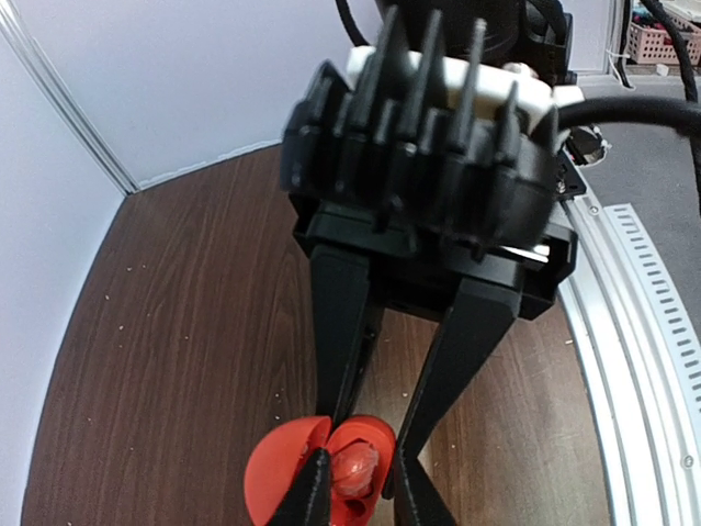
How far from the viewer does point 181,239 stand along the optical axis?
0.521m

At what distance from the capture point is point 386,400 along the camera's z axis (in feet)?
0.984

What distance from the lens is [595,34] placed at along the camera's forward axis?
0.452m

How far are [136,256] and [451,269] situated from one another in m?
0.574

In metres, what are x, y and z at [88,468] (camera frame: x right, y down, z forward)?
(-0.323, 0.247, 0.325)

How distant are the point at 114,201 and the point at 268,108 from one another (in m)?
0.398

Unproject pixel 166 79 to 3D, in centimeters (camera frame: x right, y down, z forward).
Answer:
(-33.1, -33.0, 55.4)

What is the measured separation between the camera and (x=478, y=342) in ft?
0.331

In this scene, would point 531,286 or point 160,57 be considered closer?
point 531,286

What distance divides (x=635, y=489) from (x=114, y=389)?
0.559 metres

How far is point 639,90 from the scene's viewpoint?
45.4 centimetres

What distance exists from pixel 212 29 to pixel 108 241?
42.4 centimetres

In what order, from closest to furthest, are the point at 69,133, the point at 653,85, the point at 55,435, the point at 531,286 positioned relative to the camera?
1. the point at 531,286
2. the point at 55,435
3. the point at 653,85
4. the point at 69,133

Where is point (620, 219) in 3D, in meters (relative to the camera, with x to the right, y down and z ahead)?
(0.298, -0.051, 0.332)

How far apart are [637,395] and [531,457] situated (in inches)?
4.25

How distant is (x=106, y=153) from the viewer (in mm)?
657

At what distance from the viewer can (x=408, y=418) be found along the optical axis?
10.6cm

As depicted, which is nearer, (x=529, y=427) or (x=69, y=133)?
(x=529, y=427)

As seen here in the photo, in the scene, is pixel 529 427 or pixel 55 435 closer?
pixel 529 427

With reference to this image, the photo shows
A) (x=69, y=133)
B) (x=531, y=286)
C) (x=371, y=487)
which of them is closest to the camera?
(x=371, y=487)

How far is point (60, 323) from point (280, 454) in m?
0.633

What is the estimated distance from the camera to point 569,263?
0.105 metres

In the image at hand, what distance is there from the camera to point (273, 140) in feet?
2.188
